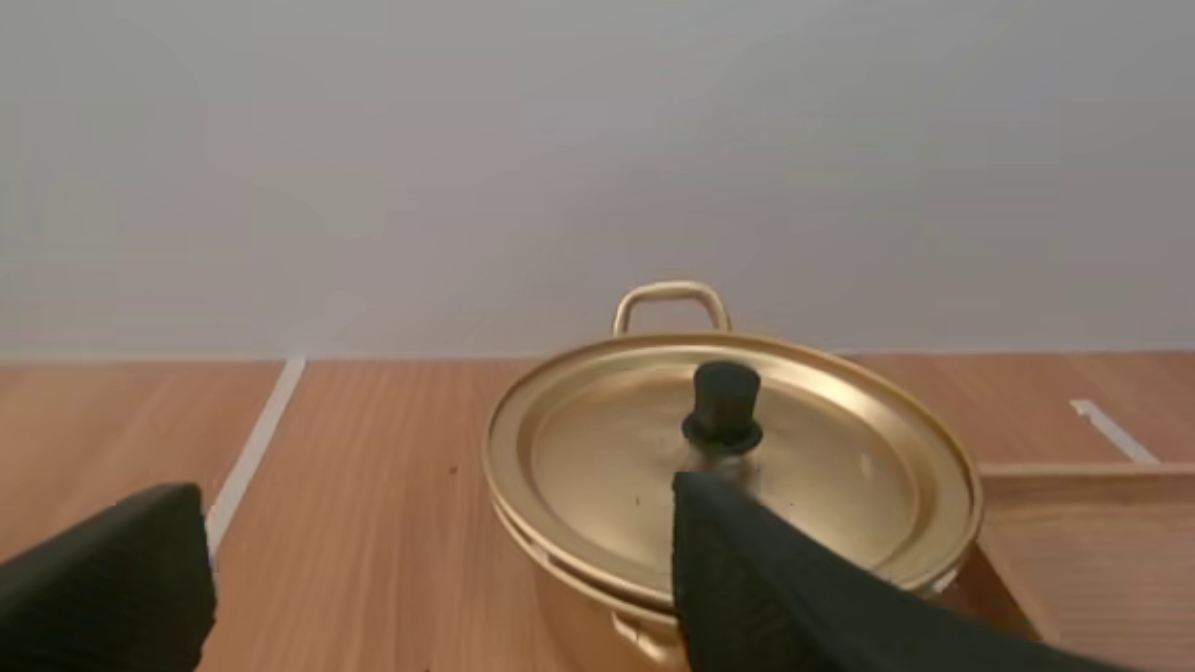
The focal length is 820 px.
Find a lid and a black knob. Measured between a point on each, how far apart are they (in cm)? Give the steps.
Lid: at (593, 432), depth ≈ 30.5 cm
Black knob: at (723, 430), depth ≈ 28.4 cm
Offset across the image ≈ 4.4 cm
Depth offset = 30.5 - 28.4 = 2.1 cm
Distance = √(offset across the image² + depth offset²) = √(4.4² + 2.1²) = 4.9 cm
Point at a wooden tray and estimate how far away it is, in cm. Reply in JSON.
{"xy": [1080, 567], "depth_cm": 32.7}
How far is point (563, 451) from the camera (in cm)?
29.7
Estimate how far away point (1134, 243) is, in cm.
47.6
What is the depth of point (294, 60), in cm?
43.2
